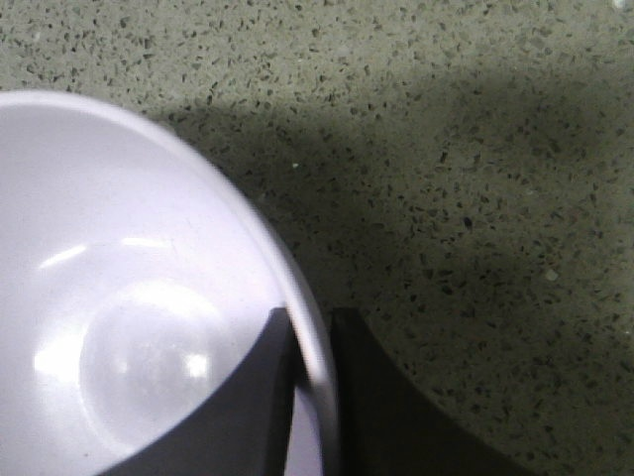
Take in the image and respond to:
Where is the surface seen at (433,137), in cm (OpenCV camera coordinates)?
(3.6, -2.6, 15.1)

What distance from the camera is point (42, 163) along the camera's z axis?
0.136 m

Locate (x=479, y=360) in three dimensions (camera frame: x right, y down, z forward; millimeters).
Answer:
(47, 40, 143)

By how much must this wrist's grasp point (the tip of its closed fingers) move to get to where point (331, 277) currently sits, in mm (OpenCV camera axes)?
(4, -13, 30)

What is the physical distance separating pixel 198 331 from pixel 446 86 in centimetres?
10.8

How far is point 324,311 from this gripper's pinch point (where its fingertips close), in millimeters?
30

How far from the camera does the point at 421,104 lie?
0.501ft

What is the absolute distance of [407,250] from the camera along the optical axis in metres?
0.149

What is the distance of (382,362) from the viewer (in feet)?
0.299

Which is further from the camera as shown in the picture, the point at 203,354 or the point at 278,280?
the point at 203,354

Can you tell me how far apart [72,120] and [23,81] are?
7.2 cm

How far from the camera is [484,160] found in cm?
14.9

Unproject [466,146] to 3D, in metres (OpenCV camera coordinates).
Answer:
(0.045, -0.023, 0.150)

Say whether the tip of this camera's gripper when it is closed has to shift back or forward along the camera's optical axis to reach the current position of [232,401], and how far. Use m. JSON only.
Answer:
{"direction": "back", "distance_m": 0.043}

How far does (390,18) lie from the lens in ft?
0.514

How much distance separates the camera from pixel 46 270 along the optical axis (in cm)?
15.7

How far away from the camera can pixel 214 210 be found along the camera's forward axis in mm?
134

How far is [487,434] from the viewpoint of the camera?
0.462 feet

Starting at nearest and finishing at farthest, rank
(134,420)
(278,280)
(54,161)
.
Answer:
(278,280), (54,161), (134,420)

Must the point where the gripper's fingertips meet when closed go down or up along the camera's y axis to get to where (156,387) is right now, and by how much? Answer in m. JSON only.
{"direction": "down", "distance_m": 0.022}

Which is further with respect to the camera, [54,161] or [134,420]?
[134,420]

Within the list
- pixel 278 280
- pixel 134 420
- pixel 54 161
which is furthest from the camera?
pixel 134 420

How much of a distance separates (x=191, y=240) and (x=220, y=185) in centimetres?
4.5

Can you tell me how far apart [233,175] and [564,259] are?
0.336 ft

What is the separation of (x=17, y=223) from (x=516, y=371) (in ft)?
0.502

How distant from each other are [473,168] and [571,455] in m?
0.085
